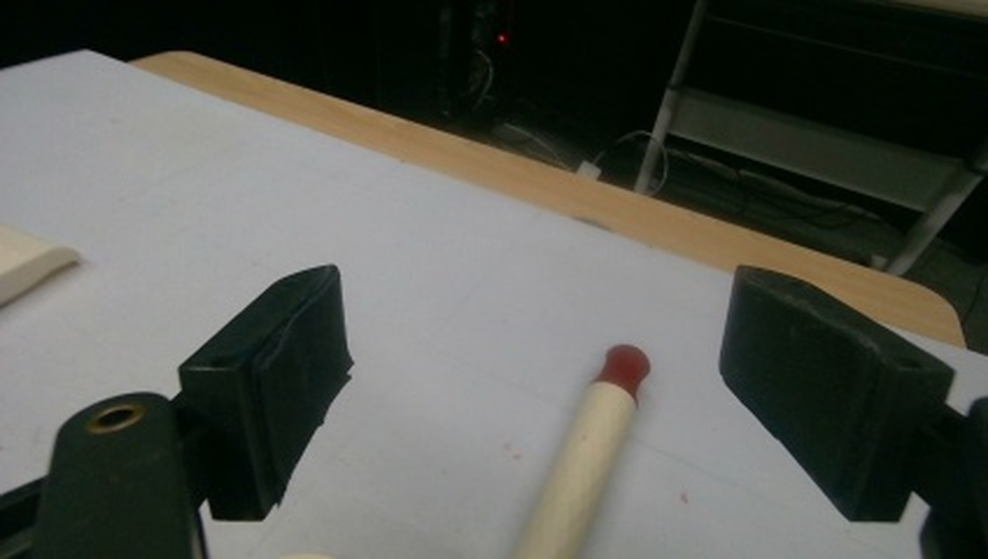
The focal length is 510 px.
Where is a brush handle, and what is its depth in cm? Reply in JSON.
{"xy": [553, 536], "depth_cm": 17.5}
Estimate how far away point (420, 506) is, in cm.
19.7
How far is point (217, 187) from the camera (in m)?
0.351
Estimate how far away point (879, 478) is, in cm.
6.7
